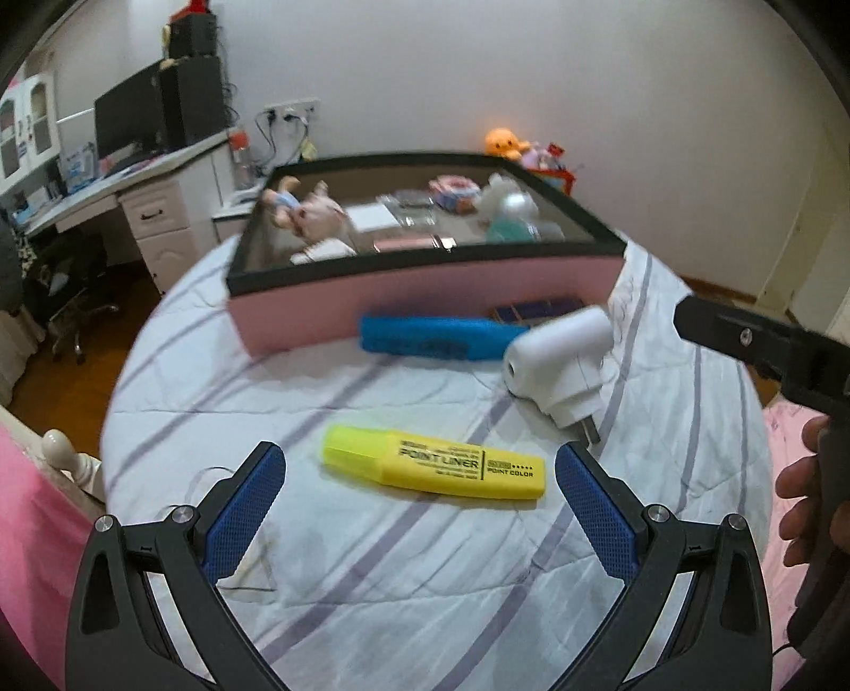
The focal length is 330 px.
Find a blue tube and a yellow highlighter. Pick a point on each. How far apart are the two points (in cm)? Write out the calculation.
Blue tube: at (426, 337), depth ≈ 18.5 cm
Yellow highlighter: at (399, 459), depth ≈ 13.4 cm
Offset in the image plane ≈ 5.5 cm
Depth offset = 18.5 - 13.4 = 5.1 cm
Total distance = √(offset in the image plane² + depth offset²) = √(5.5² + 5.1²) = 7.5 cm
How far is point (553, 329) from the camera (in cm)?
15.3
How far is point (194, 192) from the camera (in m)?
0.844
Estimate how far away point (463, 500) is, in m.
0.134
